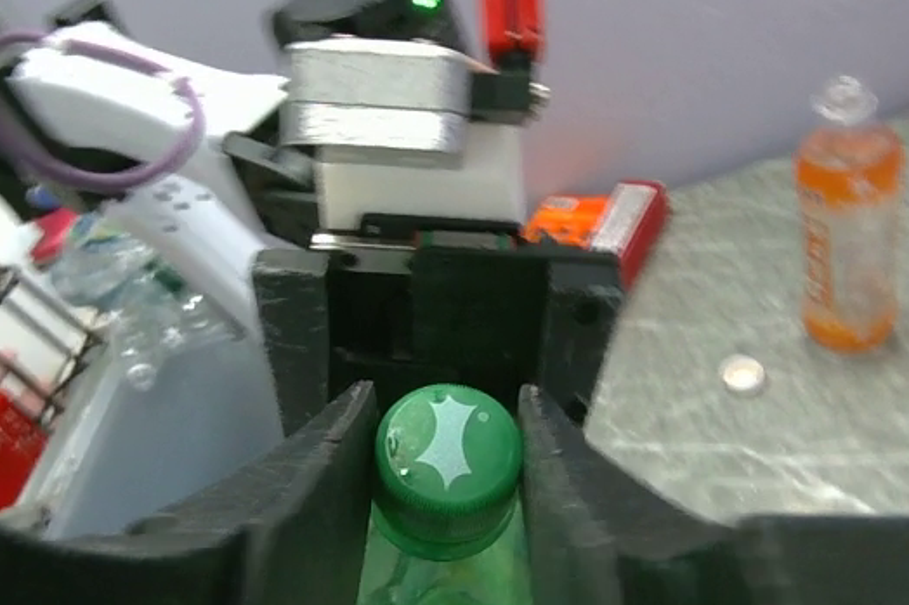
Q1. Lateral offset, tool tip to the bottle @ 849,163 (centimeters)? Leave out the unit. Count right as positive.
A1. 24.0

Q2. how far do I still have to push forward to be even with the bottle @ 849,163
(Unit: centimeters) Leave out the unit.
A2. 26.5

